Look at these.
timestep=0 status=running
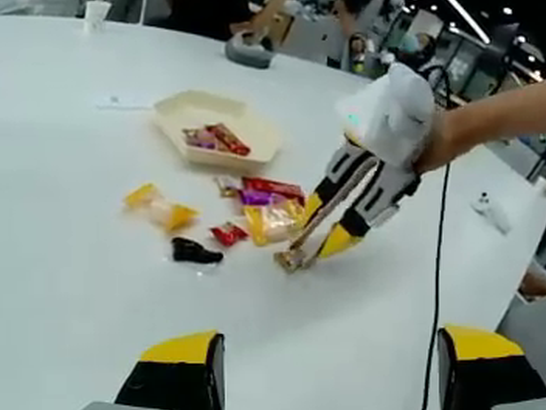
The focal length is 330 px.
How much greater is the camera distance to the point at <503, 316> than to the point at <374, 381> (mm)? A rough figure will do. About 138mm.
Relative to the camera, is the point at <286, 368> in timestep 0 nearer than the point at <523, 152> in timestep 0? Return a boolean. True
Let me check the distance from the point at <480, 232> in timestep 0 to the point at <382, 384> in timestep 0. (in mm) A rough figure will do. Around 510mm, point to point.
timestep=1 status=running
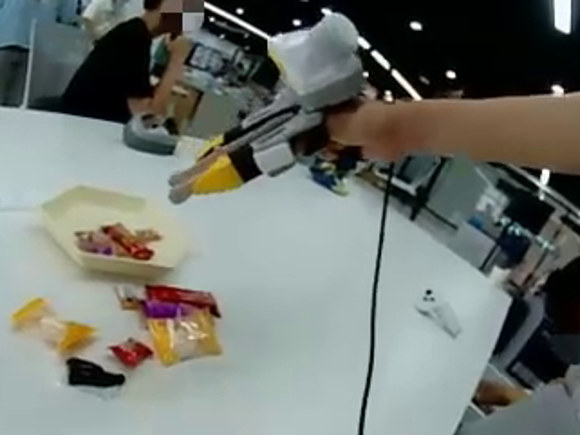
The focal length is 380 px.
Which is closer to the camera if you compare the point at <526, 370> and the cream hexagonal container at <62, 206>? I'd say the cream hexagonal container at <62, 206>.
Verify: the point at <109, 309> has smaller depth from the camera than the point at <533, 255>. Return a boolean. True
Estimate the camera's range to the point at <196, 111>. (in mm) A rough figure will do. About 4782mm.
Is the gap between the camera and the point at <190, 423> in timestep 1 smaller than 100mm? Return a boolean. False
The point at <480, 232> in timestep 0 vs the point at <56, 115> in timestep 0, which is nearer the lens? The point at <56, 115> in timestep 0, by the look of it.
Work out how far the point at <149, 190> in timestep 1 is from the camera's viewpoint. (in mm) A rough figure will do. The depth is 706mm.
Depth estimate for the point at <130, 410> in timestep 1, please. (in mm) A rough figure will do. Its depth is about 259mm.
